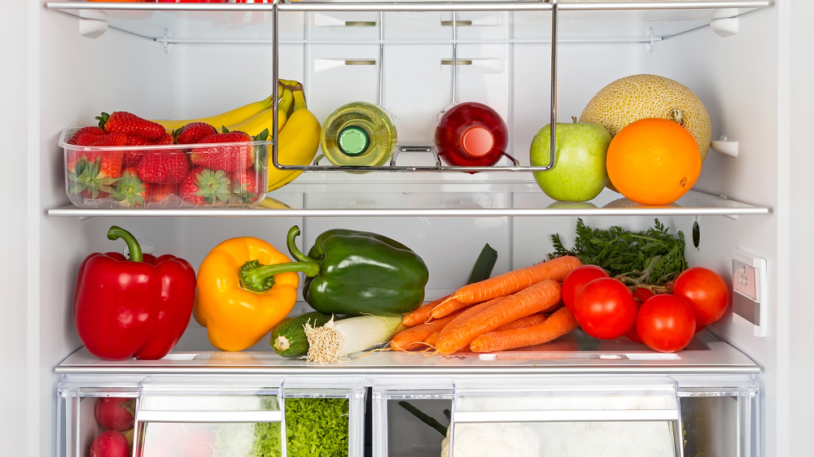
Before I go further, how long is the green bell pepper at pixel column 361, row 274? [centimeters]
10.9 centimeters
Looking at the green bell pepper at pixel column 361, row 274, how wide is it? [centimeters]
6.8 centimeters
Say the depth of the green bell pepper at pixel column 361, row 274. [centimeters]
91.7 centimeters
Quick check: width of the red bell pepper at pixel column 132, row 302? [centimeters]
9.8 centimeters
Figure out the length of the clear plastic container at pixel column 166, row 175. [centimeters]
14.8 centimeters
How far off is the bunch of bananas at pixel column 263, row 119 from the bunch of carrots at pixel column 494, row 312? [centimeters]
25.9 centimeters
